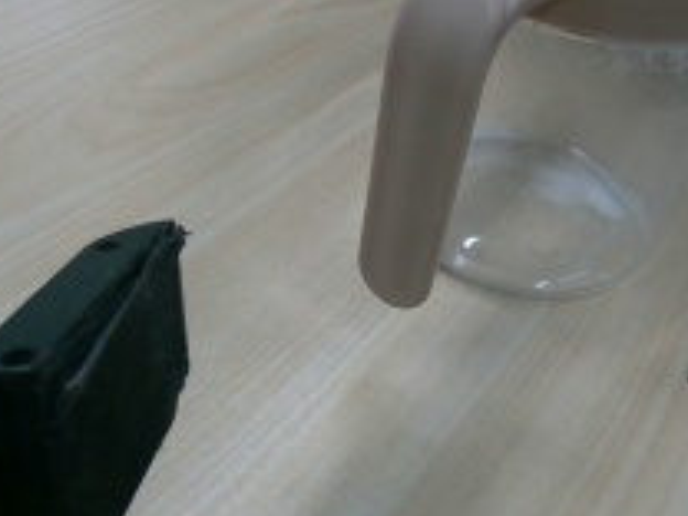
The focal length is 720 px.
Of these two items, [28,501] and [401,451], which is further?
[401,451]

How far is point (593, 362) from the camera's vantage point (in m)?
0.173

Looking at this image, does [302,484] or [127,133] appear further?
[127,133]

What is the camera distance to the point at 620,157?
0.152m

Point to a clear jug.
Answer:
[587, 124]

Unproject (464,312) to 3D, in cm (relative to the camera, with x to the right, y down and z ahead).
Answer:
(3.1, 1.4, 18.2)

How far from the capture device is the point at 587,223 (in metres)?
0.168

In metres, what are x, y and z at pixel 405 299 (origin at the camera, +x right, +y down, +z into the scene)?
(0.013, 0.008, 0.147)

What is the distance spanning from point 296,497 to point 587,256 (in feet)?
0.295

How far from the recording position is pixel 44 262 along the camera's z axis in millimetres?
186

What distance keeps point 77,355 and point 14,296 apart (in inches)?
4.59

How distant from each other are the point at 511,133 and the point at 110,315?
9.9 centimetres

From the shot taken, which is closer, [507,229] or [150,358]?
[150,358]

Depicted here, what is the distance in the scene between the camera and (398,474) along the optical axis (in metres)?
0.151

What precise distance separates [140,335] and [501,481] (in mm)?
93

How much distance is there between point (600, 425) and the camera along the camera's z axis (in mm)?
161

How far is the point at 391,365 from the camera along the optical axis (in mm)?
169

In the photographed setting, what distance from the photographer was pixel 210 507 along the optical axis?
14.4 cm
